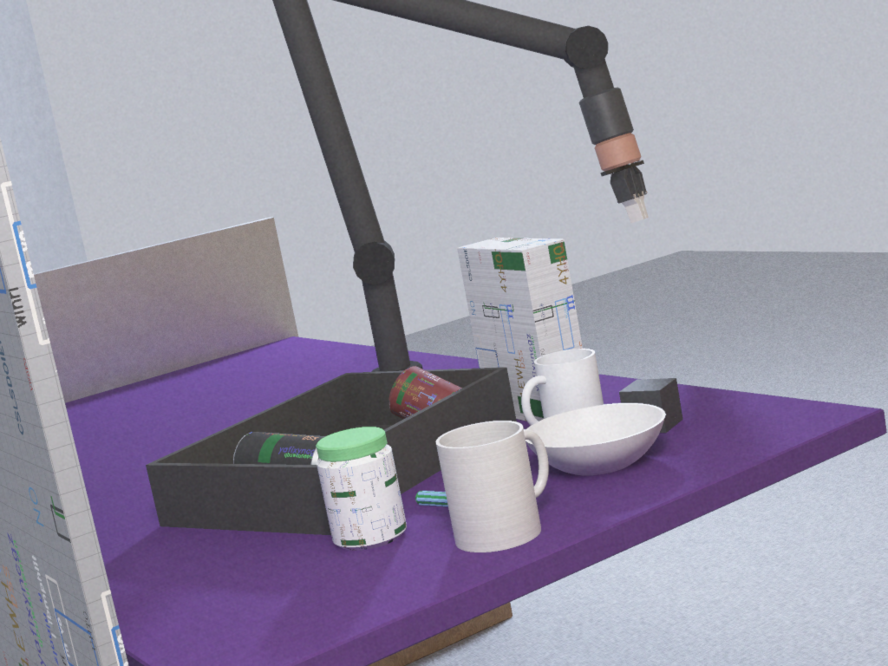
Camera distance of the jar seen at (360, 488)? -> About 4.5 feet
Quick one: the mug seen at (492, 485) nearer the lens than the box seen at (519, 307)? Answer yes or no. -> Yes
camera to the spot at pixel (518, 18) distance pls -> About 6.6 feet
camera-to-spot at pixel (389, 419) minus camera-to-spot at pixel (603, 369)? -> About -11.6 feet
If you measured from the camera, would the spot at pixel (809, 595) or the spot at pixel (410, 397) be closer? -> The spot at pixel (410, 397)
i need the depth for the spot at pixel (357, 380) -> About 6.2 feet
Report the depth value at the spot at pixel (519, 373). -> About 5.8 feet
